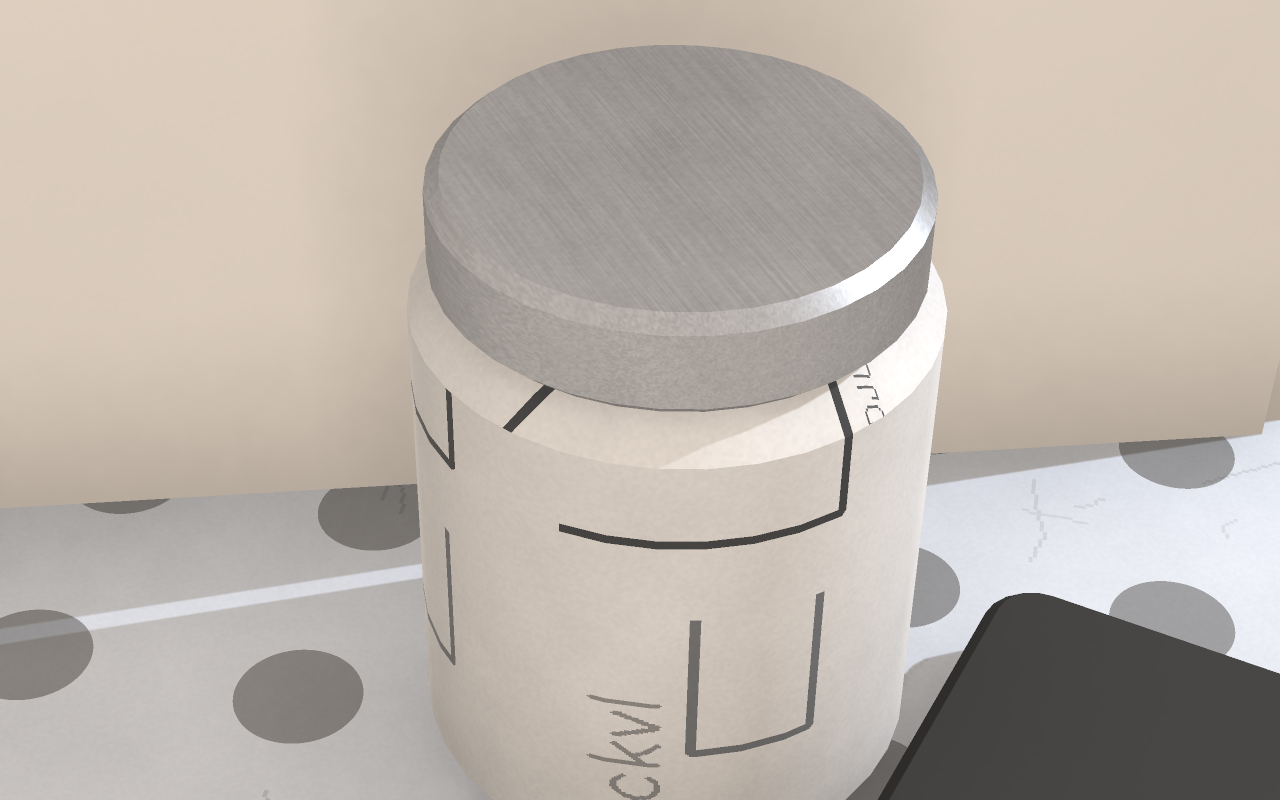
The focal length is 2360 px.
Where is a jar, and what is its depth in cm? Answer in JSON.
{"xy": [672, 427], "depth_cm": 28.5}
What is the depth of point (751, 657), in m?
0.31
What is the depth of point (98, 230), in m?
0.36
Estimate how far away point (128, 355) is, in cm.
37.5
